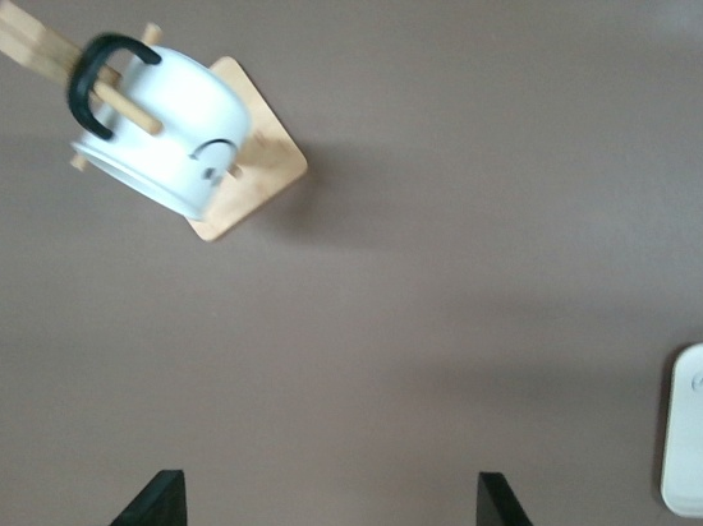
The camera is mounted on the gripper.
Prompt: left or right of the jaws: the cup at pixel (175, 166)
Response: left

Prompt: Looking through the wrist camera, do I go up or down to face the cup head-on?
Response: up

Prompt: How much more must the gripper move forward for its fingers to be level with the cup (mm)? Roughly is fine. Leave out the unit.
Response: 173

